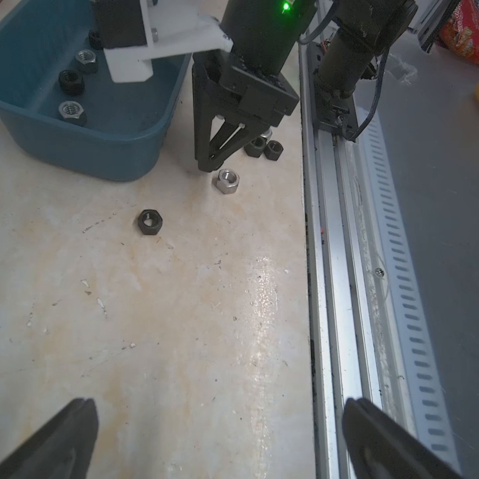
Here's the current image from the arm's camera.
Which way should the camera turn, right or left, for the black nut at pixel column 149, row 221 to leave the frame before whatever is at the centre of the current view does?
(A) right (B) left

(A) right

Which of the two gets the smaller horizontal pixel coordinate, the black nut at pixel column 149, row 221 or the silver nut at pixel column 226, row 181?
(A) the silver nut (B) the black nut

(B) the black nut

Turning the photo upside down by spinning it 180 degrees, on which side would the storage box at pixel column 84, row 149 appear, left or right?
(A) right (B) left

(A) right

